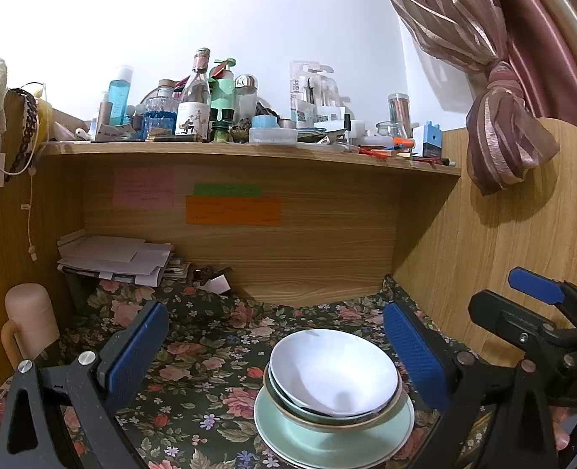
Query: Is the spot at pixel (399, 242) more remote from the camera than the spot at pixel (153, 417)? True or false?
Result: true
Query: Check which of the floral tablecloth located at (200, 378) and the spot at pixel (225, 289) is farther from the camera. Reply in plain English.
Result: The spot at pixel (225, 289) sits farther back.
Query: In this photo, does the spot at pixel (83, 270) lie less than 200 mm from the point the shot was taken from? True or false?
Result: false
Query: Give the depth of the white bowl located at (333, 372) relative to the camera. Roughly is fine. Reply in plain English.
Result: 294 mm.
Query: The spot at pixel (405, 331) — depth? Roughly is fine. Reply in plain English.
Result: Estimated at 89 mm.
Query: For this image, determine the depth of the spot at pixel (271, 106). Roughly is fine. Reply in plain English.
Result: Maybe 527 mm.
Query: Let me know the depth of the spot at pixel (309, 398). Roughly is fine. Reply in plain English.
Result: About 249 mm.
